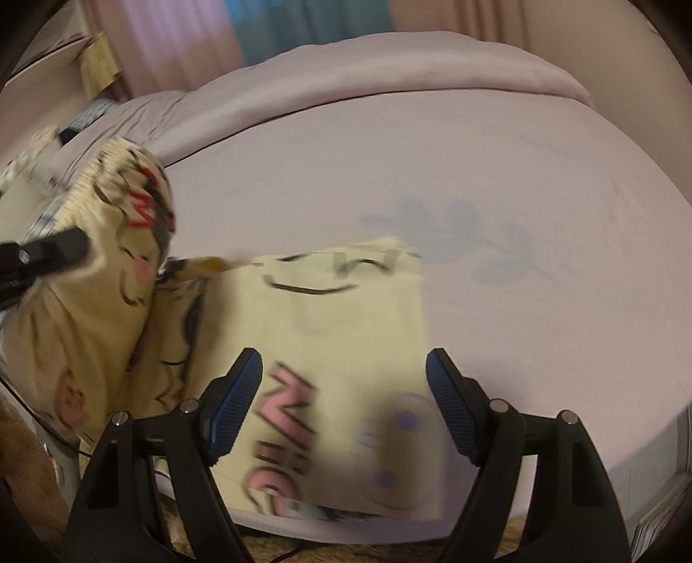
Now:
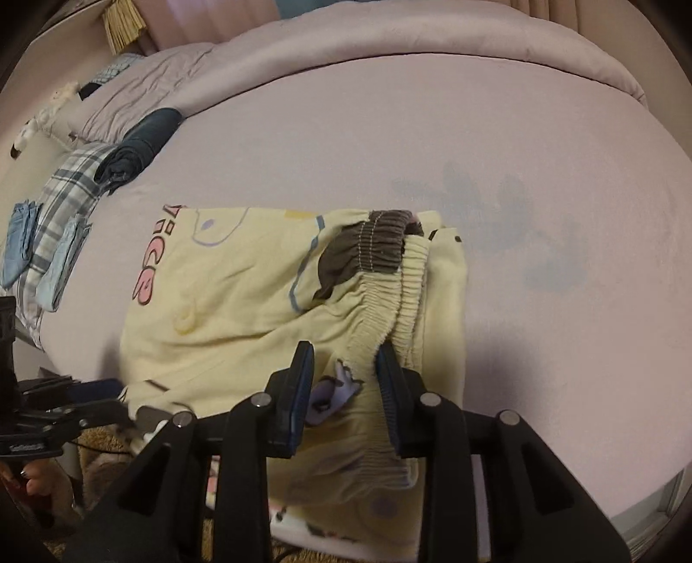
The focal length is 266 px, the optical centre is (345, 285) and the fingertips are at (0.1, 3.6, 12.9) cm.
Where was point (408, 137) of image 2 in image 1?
[367, 179]
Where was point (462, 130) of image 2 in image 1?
[413, 165]
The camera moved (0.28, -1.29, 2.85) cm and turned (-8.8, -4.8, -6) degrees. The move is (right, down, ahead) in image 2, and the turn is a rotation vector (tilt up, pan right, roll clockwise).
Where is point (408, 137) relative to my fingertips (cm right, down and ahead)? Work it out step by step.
In image 1: (367, 179)
Lens distortion: too large to triangulate
Depth ≈ 19.2 cm
Right of the camera ≈ 5.3 cm
Down from the camera ≈ -12.2 cm
From the fingertips = (right, down, depth) - fingertips = (5.3, -12.2, 19.2) - (0.1, 3.6, 12.9) = (5.2, -15.8, 6.3) cm
Is that point where the fingertips would close? no
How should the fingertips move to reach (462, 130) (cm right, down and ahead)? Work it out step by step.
In image 1: (413, 165)
Lens distortion: too large to triangulate
Depth ≈ 18.1 cm
Right of the camera ≈ 9.9 cm
Down from the camera ≈ -13.1 cm
From the fingertips = (right, down, depth) - fingertips = (9.9, -13.1, 18.1) - (0.1, 3.6, 12.9) = (9.8, -16.7, 5.2) cm
Is that point where the fingertips would close? no
